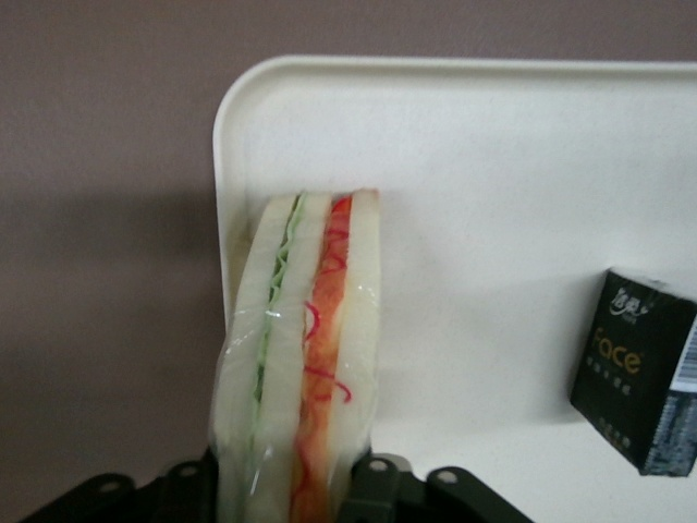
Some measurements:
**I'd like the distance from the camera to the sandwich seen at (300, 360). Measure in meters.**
It's about 0.115 meters away.

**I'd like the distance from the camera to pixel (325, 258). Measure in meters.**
It's about 0.135 meters away.

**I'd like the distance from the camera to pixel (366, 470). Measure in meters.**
It's about 0.101 meters away.

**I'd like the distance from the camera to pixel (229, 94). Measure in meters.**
It's about 0.172 meters away.

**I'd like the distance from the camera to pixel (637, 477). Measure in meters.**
It's about 0.227 meters away.

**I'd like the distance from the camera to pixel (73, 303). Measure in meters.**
It's about 0.196 meters away.

